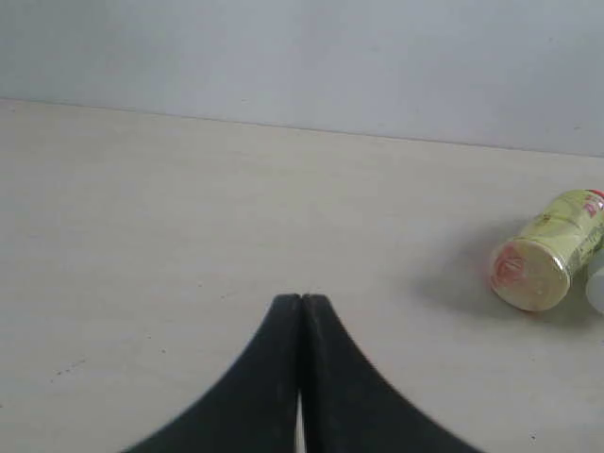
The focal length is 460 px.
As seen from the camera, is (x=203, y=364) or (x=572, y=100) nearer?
(x=203, y=364)

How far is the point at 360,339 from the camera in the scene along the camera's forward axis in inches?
14.18

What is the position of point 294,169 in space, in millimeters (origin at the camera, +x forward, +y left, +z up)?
(574, 6, 45)

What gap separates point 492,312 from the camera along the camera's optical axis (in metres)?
0.40

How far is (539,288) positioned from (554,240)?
0.139 ft

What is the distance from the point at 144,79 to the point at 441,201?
41.7 centimetres

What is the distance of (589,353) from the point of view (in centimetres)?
37.1

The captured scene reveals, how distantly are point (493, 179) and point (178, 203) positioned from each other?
0.40 metres

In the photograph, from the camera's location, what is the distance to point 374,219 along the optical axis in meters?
0.50

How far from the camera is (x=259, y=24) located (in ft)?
1.93

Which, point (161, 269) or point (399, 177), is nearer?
point (161, 269)

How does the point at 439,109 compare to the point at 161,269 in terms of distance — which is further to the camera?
the point at 439,109

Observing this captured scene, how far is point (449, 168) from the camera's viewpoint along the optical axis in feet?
2.07

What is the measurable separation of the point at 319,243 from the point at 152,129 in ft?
0.99

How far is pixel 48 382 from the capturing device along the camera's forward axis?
299 millimetres

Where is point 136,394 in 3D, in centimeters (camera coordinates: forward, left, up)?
(29.9, 10.4, -12.1)

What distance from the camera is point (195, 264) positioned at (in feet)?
1.33

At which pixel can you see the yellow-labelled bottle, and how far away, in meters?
(546, 265), 0.375 meters
